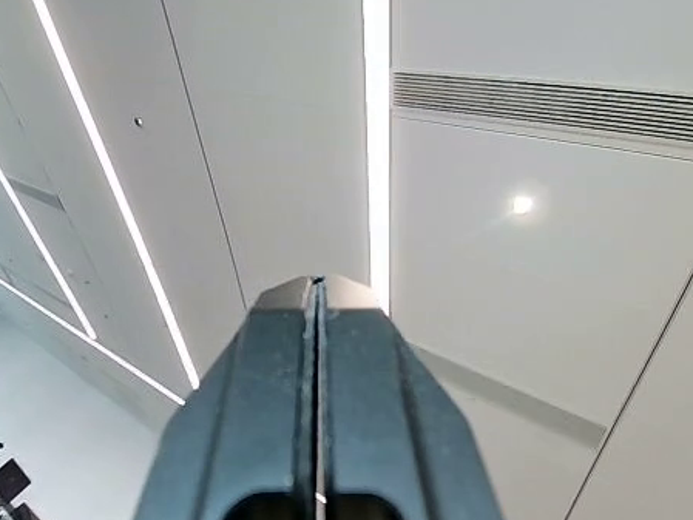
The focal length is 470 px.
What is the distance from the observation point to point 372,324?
7.3 centimetres

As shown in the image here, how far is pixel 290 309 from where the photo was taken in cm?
7.6

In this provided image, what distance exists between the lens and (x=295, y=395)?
61mm

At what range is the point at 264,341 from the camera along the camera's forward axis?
0.224 ft

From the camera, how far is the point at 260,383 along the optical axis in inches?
2.44

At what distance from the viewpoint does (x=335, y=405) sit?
61mm

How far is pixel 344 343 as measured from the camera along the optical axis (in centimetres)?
7.0

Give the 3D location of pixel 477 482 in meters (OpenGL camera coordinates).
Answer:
(0.015, -0.026, -0.057)

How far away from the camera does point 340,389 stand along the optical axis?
63 millimetres

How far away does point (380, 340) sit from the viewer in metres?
0.070
